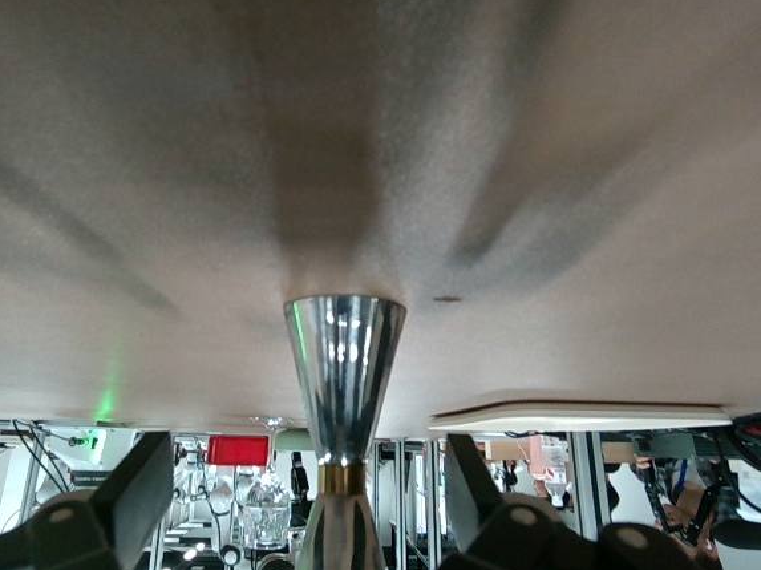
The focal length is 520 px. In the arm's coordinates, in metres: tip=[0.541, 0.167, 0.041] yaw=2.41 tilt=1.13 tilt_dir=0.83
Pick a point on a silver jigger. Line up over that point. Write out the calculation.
Silver jigger: at (343, 375)
Spot straight below the gripper: (307, 468)
Gap right in the picture ~ 0.012 m
Gap up in the picture ~ 0.023 m
Picture right, in the arm's axes = (cos(yaw), sin(yaw)) = (cos(2.41), sin(2.41)) = (-0.744, 0.668)
Picture up, in the arm's axes = (-sin(yaw), cos(yaw)) = (-0.668, -0.744)
Move = gap right * picture right + gap up * picture up = 0.012 * (-0.744, 0.668) + 0.023 * (-0.668, -0.744) = (-0.024, -0.009) m
Goal = tip + move = (0.541, 0.167) + (-0.024, -0.009) = (0.517, 0.158) m
Distance to move = sqrt((-0.024)**2 + (-0.009)**2) = 0.026 m
Lined up already (within 0.02 m)? 0.026 >= 0.02, so no
